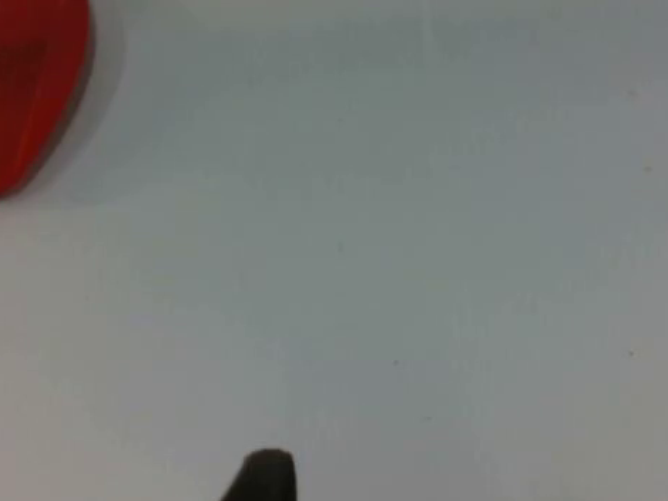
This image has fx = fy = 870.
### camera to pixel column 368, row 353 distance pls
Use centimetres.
46.6 cm

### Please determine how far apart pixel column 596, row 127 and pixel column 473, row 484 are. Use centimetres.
27.9 cm

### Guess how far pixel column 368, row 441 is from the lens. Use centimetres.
43.1 cm

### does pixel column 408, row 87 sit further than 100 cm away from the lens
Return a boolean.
false

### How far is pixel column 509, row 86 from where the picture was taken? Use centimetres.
61.4 cm

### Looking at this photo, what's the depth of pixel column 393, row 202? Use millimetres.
540 mm

